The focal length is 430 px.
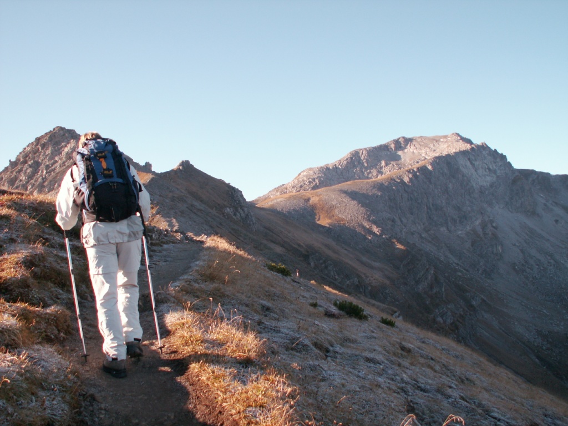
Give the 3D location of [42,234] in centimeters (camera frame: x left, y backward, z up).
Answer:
(565, -1009, -51)

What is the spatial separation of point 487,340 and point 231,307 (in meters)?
70.7

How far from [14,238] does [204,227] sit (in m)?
26.1

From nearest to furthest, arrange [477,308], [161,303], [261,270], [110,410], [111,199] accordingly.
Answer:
[110,410] < [111,199] < [161,303] < [261,270] < [477,308]

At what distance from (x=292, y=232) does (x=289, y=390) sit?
6753 centimetres

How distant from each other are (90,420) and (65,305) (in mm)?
3388

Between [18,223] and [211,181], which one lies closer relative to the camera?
[18,223]

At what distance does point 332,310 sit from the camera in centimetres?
1327

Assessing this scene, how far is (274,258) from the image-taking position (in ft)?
155

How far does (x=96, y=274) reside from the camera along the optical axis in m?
5.64

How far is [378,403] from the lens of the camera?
20.0 ft

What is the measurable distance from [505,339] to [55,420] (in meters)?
79.5

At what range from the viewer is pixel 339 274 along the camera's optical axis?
6562 cm

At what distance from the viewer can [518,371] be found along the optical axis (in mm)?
57219

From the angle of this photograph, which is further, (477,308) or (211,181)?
(477,308)

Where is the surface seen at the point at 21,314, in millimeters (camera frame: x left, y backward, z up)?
(3608, -5934, -1394)

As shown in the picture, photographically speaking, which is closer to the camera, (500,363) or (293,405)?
(293,405)

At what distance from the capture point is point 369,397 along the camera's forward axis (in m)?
6.18

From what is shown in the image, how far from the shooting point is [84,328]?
22.6 ft

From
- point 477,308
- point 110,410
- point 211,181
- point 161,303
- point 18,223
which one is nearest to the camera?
point 110,410

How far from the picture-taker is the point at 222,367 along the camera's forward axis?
542 cm

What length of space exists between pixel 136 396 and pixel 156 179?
38339 millimetres

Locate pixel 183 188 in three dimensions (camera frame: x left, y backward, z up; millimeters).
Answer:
(11369, -48938, 2803)
